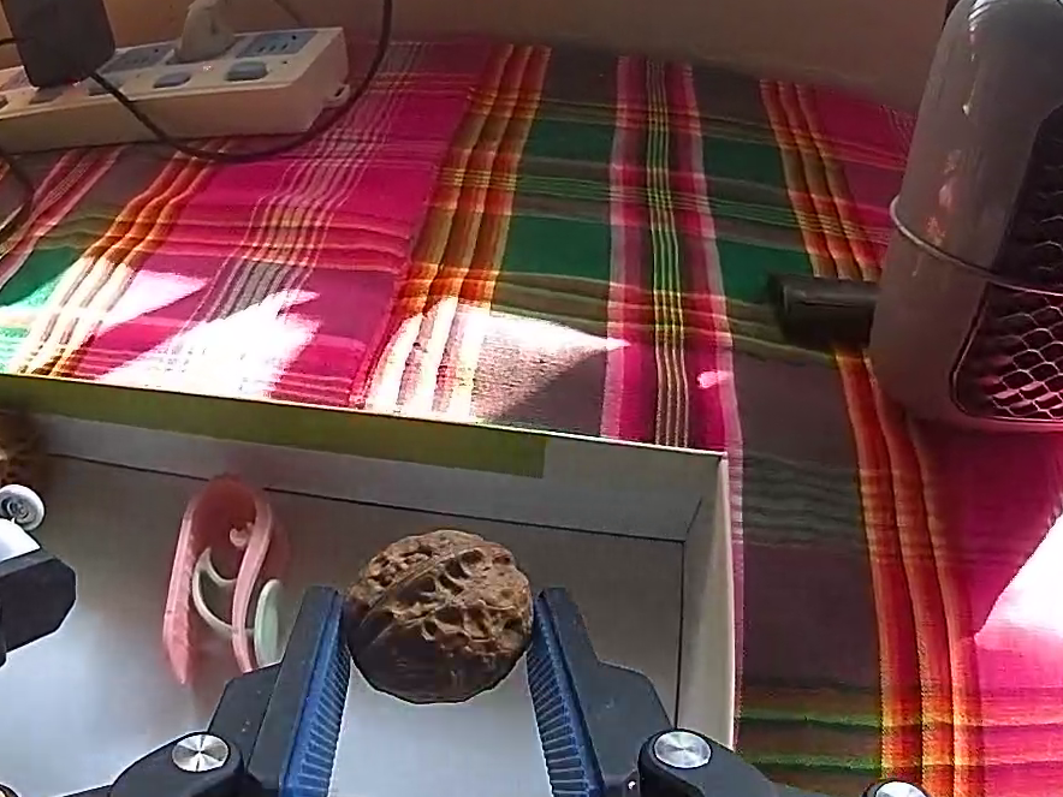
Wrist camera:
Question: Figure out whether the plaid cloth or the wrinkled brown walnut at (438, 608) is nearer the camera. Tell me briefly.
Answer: The wrinkled brown walnut, I think.

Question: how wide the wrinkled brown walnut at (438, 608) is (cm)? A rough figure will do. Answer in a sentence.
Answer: I'd estimate 3 centimeters.

